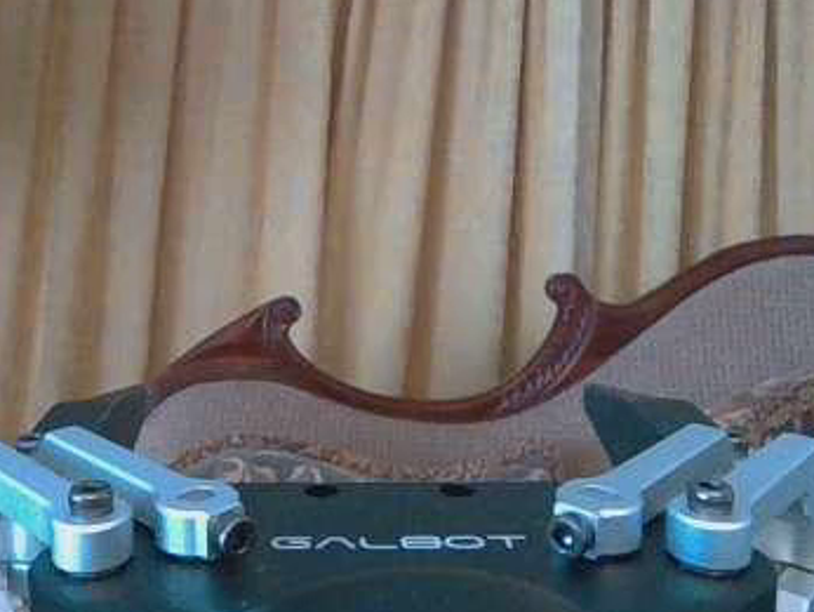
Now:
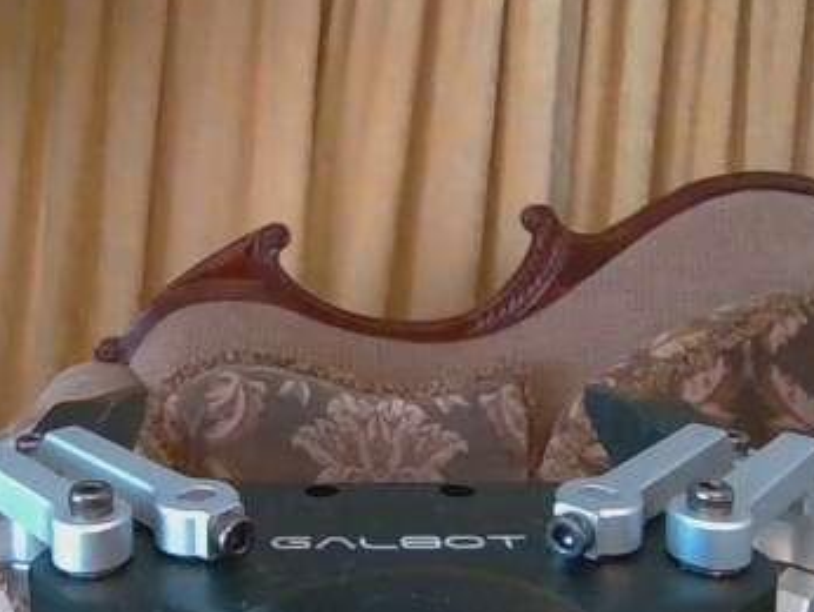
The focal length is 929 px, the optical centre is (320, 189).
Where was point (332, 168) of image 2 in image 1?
[346, 239]
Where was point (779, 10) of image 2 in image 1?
[806, 70]
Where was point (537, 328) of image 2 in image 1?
[567, 406]
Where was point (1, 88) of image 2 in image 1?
[2, 160]
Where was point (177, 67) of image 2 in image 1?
[184, 136]
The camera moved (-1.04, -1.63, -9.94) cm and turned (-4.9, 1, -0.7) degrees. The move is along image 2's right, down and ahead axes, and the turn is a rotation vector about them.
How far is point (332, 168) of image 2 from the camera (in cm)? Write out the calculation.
Same point in image 1: (346, 239)
Lens distortion: small
Corrected for the turn = (346, 239) rotated by (4.9, -1, 0.7) degrees = (330, 160)
Parallax in y = 160 - 168 = -8 px, too small to triangulate
Depth ~ 248.8 cm
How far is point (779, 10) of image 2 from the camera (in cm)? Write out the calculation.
Same point in image 1: (806, 70)
Lens distortion: small
Corrected for the turn = (806, 70) rotated by (4.9, -1, 0.7) degrees = (794, -4)
Parallax in x = 794 - 779 = 15 px
Pixels from centre = 794 - 320 = 474 px
Depth = (focal length * move right - pixels from centre * move ahead) / parallax = (929 * (-1.04) - 474 * (-9.94)) / 15 = (-966.16 - (-4711.56)) / 15 = 3745.4 / 15 = 249.7 cm
